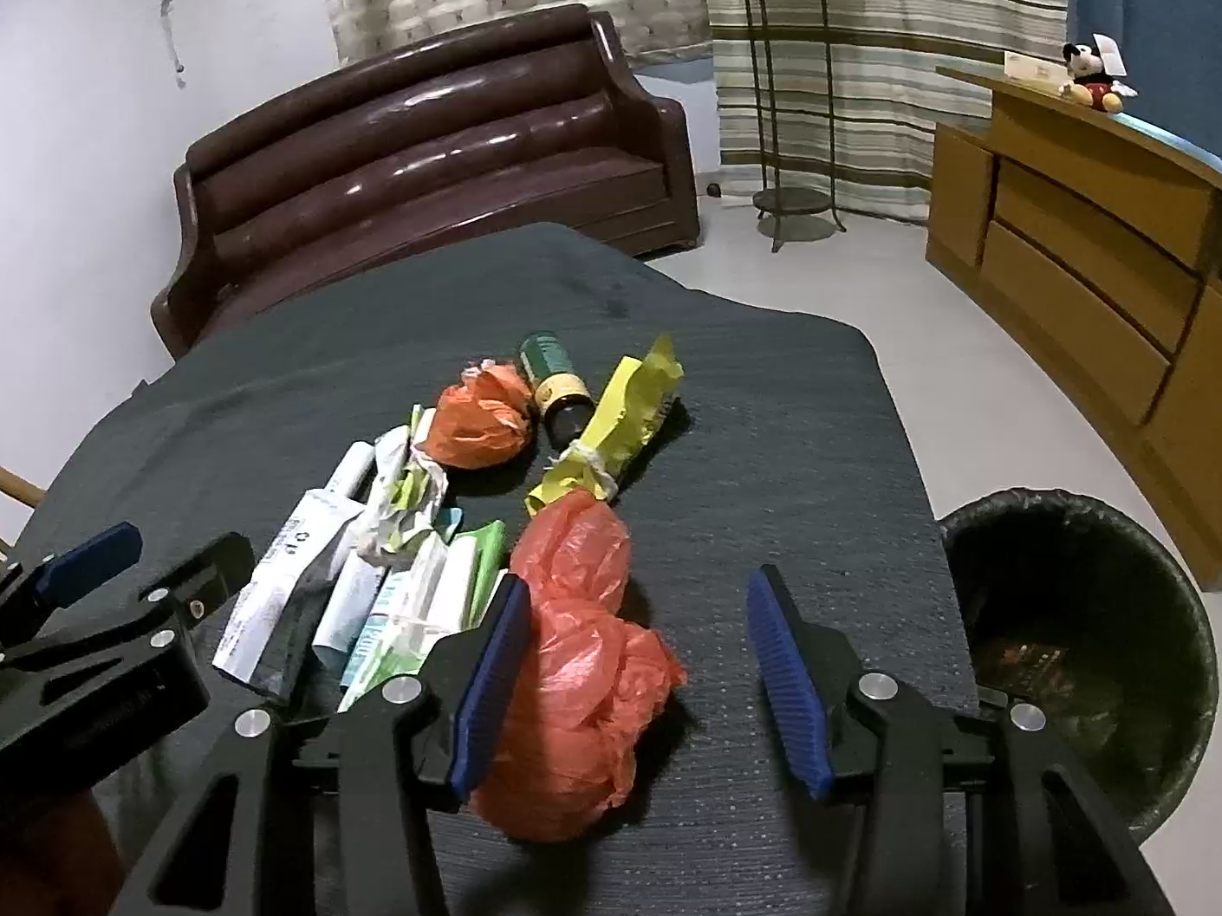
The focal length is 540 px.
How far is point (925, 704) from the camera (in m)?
0.067
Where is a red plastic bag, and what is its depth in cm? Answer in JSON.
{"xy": [577, 696], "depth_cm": 9.9}
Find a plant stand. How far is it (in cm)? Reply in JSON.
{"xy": [795, 201], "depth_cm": 167.3}
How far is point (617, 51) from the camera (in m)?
1.641
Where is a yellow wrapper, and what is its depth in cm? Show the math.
Pixel: (620, 427)
Endpoints: (589, 419), (639, 453)
Apparent size = sqrt((639 - 589)^2 + (453 - 419)^2) = 60 px
Actual size ≈ 2.4 cm
Depth = focal length * actual size / apparent size = 540 * 2.4 / 60 = 21.6 cm
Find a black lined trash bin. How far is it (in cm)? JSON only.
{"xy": [1079, 652], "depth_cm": 26.5}
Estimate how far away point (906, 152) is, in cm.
154.6
